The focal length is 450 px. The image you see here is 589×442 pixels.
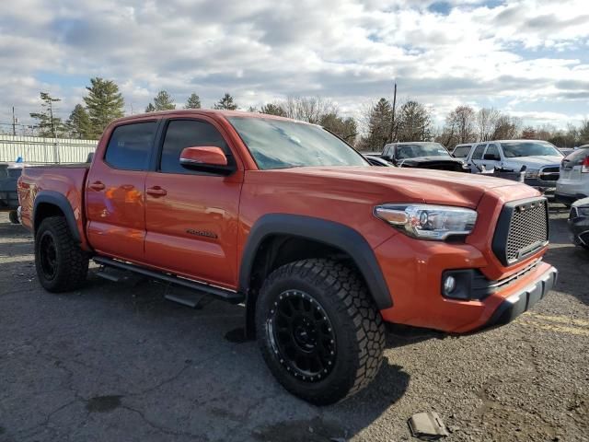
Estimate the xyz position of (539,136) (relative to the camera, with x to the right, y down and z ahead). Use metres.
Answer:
(40.12, -13.77, 74.19)

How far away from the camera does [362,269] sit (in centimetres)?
253

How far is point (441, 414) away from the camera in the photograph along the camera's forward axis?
2.69 m

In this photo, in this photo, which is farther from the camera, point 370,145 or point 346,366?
point 370,145

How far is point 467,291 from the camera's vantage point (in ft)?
7.86

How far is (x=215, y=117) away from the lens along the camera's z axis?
3578 mm

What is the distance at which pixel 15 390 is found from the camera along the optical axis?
2.94 meters

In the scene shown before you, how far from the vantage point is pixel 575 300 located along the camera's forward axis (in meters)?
4.69

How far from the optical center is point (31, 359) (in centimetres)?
340

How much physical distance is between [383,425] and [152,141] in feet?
9.82

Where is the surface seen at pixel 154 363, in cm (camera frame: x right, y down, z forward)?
(-104, 106, 337)

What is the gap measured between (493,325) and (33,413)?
2.68m

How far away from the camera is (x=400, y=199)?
2.48 m

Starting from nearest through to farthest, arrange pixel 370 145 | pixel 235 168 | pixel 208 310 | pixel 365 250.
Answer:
pixel 365 250, pixel 235 168, pixel 208 310, pixel 370 145

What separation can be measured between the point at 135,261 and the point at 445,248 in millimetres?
2903

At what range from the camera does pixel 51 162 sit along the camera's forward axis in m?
26.7

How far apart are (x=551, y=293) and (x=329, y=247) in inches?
130

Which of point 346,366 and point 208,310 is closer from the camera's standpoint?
point 346,366

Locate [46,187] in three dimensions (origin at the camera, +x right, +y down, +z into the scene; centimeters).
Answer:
(-277, -38, 507)

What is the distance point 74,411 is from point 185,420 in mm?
690

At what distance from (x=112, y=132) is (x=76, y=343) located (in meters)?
2.14

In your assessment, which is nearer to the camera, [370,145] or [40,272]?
[40,272]

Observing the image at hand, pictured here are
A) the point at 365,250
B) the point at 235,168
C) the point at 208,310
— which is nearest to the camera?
the point at 365,250
